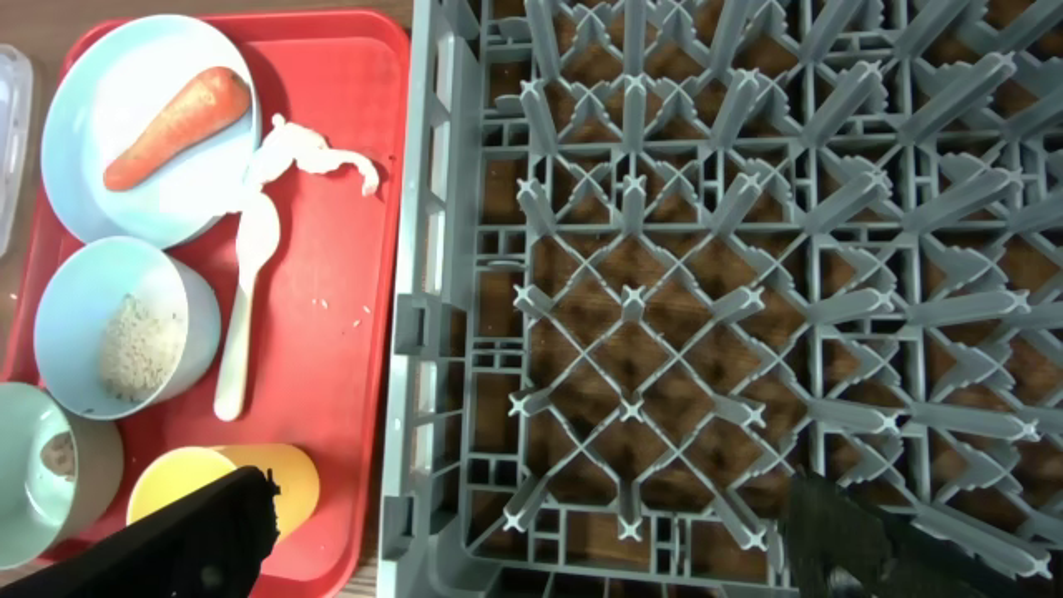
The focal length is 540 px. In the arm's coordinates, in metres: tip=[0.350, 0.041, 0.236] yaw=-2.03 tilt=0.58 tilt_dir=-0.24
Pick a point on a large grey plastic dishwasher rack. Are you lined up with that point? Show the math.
Large grey plastic dishwasher rack: pixel (749, 249)
Where the gripper would land: (583, 408)
Offset right in the image ≈ 0.097 m
Offset up in the image ≈ 0.093 m
Image right, in the arm's axes = (cos(yaw), sin(yaw)) = (cos(-2.03), sin(-2.03)) = (-0.443, -0.896)
Image up, in the arm's axes = (-sin(yaw), cos(yaw)) = (0.896, -0.443)
Move = offset right × image right + offset up × image up = 0.097 × (-0.443, -0.896) + 0.093 × (0.896, -0.443) = (0.040, -0.128) m
Goal = tip + move = (0.350, 0.041) + (0.040, -0.128) = (0.390, -0.087) m
Length of the move = √(0.040² + (-0.128)²) = 0.134 m
Lined up (within 0.02 m)? 0.134 ≥ 0.02, so no
